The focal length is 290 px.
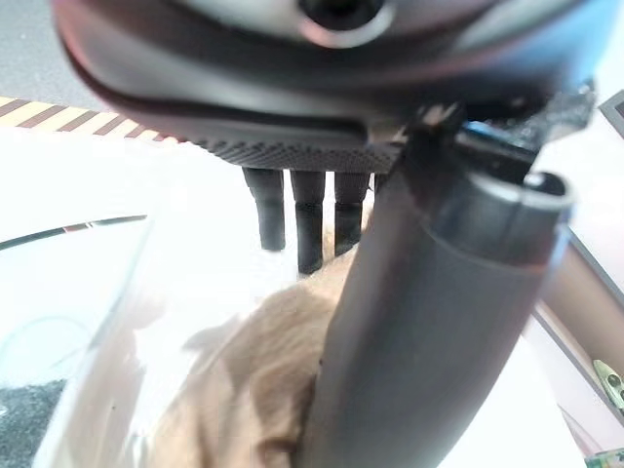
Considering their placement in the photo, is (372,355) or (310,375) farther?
(310,375)

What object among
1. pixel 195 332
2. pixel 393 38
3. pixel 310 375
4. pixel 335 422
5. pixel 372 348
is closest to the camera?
pixel 393 38

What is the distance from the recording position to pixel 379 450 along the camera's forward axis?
0.083m

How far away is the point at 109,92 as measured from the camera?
5.9cm

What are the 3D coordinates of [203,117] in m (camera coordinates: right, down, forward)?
(-0.024, -0.025, 0.057)

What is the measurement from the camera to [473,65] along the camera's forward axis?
0.046m

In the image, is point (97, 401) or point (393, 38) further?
point (97, 401)

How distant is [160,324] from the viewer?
0.514 ft

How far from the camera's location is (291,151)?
0.227 feet

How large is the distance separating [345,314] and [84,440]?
12.6cm

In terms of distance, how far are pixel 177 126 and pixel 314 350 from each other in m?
0.092

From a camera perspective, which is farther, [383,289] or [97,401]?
[97,401]

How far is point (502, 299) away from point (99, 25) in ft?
0.264

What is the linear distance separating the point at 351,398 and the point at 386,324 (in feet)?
0.103

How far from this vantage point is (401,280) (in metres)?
0.060

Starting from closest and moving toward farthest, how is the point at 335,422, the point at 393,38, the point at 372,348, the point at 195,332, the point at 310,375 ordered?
the point at 393,38
the point at 372,348
the point at 335,422
the point at 310,375
the point at 195,332

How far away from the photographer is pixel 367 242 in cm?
7.0

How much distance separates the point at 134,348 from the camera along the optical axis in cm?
14.6

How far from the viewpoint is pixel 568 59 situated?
45mm

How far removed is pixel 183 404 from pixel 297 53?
0.435ft

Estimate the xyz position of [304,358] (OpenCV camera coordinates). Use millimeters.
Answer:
(-9, 46, 121)

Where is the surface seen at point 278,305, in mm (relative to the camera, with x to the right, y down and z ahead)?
(-22, 27, 134)

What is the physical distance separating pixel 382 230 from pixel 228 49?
0.043m
